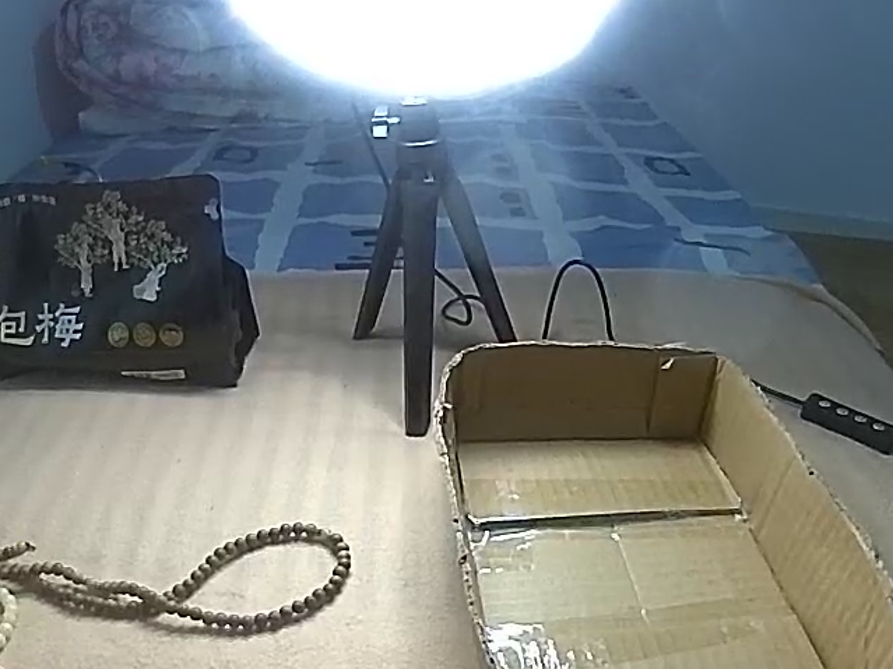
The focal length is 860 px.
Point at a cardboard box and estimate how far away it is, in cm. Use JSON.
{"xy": [681, 611], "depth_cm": 40.5}
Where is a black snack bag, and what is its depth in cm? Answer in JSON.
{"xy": [52, 277], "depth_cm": 52.7}
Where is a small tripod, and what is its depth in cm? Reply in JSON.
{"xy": [425, 182], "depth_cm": 51.1}
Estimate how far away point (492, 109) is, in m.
1.337
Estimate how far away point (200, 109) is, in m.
1.173
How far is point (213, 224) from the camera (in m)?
0.515
